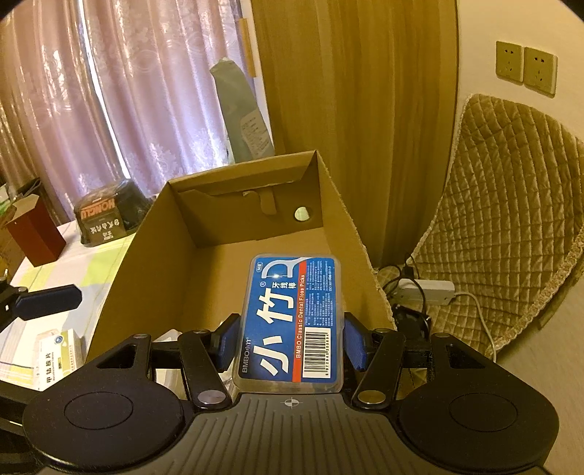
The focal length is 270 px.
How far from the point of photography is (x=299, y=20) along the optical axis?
400 mm

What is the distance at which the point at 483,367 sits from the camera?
6.1cm

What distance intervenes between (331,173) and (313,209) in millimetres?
300

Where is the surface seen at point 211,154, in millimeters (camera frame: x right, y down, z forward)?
(-431, -531, 1365)

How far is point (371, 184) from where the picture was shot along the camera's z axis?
690 millimetres

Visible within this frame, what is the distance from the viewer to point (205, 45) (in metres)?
0.971

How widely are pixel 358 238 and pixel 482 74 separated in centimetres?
60.8

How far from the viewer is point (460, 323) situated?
58.3 centimetres

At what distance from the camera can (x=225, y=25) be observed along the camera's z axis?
904mm

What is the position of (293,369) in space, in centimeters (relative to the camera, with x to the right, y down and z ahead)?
(0.1, 4.9, 10.9)

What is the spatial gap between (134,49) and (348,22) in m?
1.149

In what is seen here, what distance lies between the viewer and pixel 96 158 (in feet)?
3.973

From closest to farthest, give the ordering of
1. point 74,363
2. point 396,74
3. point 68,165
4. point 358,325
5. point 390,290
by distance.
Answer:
point 358,325 < point 74,363 < point 396,74 < point 390,290 < point 68,165

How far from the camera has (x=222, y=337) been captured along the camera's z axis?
102mm

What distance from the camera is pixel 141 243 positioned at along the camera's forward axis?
25.8 centimetres

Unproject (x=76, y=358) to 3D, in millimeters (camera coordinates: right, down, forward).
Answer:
(-288, 141, 262)

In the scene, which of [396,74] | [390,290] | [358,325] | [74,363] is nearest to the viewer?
[358,325]

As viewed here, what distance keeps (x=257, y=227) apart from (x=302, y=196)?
0.082 meters

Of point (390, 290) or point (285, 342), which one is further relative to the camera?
point (390, 290)

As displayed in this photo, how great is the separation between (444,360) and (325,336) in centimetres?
5.8

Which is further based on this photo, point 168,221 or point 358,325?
point 168,221

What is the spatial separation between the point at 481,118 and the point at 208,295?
62.4 centimetres
